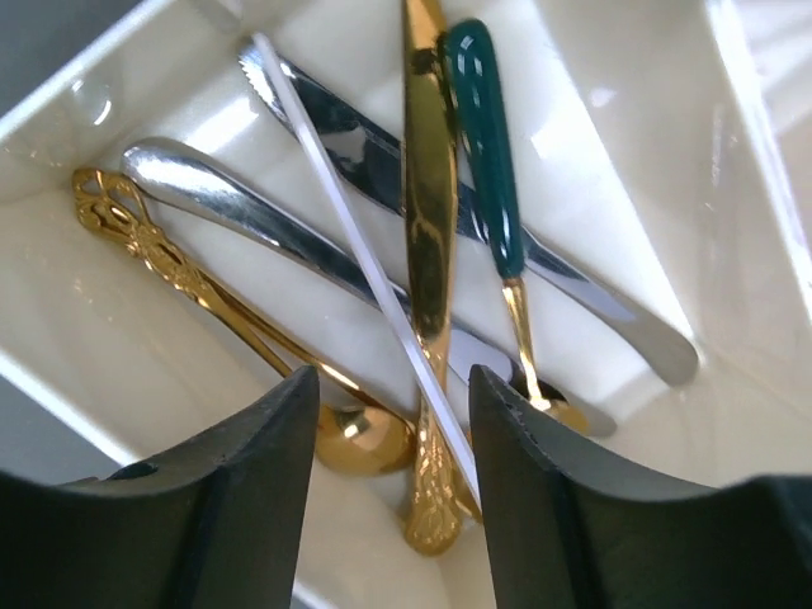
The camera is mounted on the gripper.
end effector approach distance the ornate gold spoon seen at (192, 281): 33 millimetres
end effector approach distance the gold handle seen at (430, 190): 58 millimetres
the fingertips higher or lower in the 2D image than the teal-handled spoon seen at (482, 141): Lower
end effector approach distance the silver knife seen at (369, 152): 64 millimetres
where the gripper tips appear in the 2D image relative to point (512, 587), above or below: Above
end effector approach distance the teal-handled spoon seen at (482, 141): 65 millimetres
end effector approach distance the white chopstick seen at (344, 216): 52 millimetres
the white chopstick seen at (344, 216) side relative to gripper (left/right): Left
